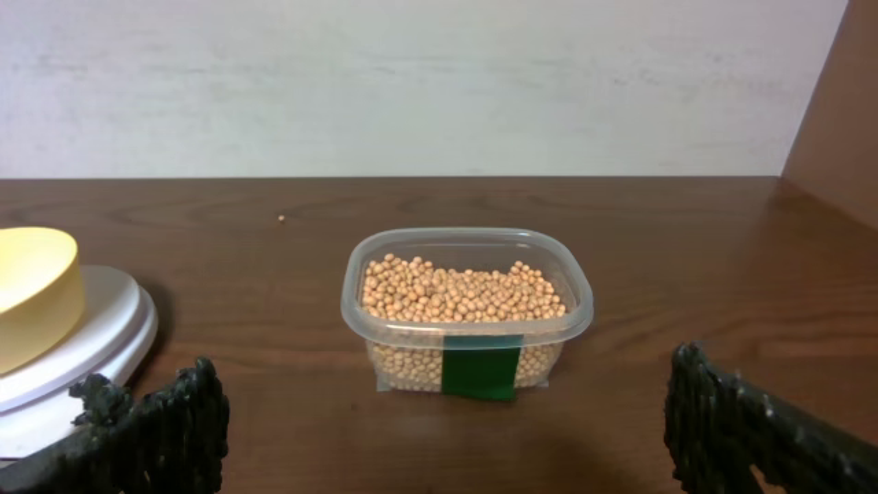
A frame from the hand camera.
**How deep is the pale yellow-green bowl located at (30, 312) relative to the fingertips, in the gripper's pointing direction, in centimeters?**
The axial distance from the jaws to the pale yellow-green bowl located at (30, 312) is 13.8 centimeters.

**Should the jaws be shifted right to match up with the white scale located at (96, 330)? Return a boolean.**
False

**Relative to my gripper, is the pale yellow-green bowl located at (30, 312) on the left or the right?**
The lateral correction needed for the pale yellow-green bowl located at (30, 312) is to the left.

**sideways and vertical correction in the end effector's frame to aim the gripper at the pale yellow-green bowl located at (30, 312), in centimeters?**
To line the gripper up with the pale yellow-green bowl located at (30, 312) in its own frame, it should move 23.0 centimeters left and 6.8 centimeters down.

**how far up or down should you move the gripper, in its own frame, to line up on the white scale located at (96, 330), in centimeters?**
The up/down offset of the white scale located at (96, 330) from the tool axis, in the gripper's frame, is 10.3 centimeters down.

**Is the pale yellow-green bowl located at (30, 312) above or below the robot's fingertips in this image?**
In the image, the pale yellow-green bowl located at (30, 312) is above the robot's fingertips.

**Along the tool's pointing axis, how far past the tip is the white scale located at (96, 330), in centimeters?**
Moving straight along its axis, the tool tip reaches the level of the white scale located at (96, 330) after 17.0 centimeters.

